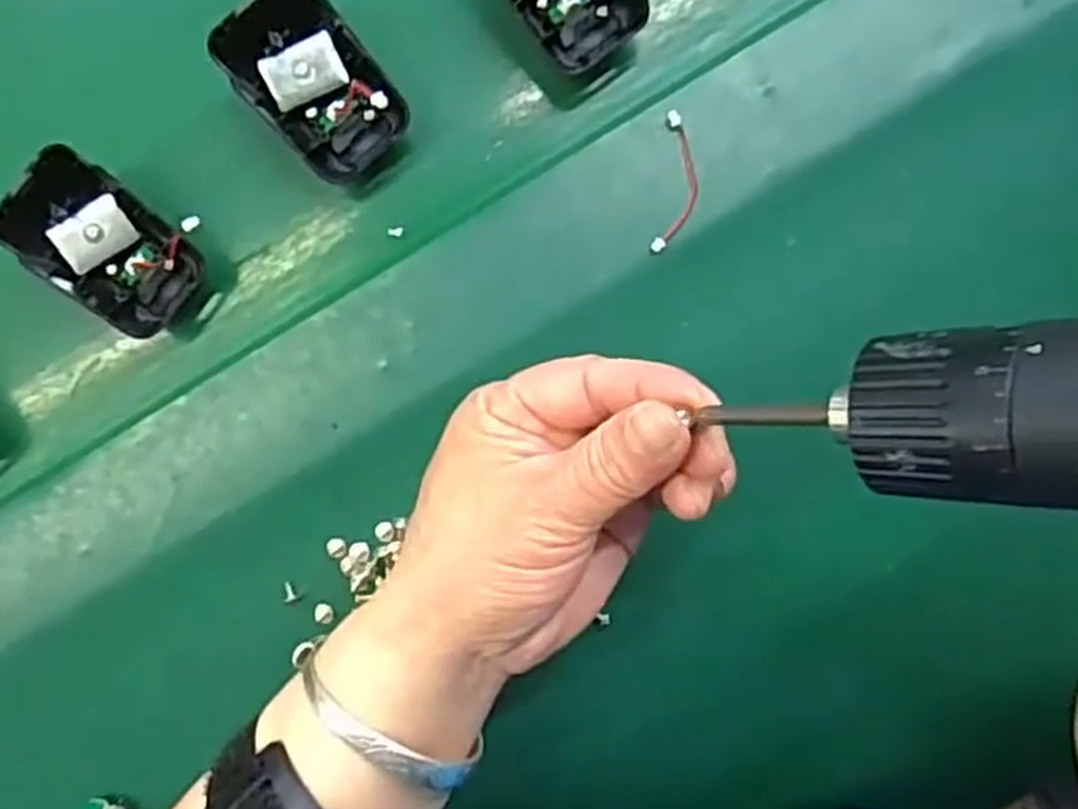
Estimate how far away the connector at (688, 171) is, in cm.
35.2
